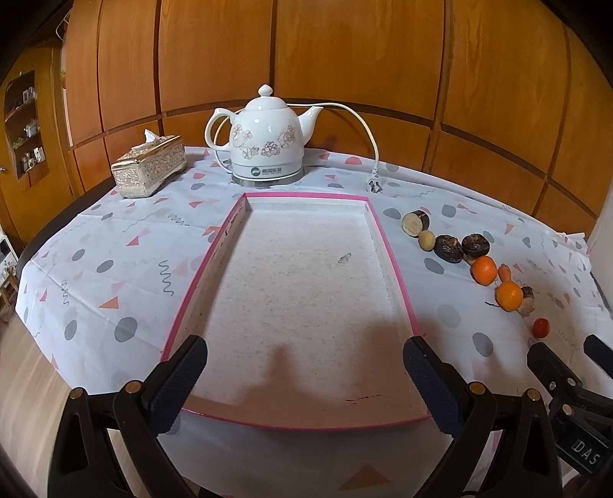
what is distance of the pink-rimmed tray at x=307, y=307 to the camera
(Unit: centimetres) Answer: 21.7 cm
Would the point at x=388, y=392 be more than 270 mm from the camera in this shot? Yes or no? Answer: no
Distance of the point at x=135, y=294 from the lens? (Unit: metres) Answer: 0.218 m
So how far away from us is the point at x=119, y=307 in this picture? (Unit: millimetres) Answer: 200 mm
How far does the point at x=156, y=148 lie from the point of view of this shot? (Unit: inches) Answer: 15.6 in
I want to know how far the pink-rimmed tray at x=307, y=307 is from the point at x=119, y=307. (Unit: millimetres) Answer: 209 mm
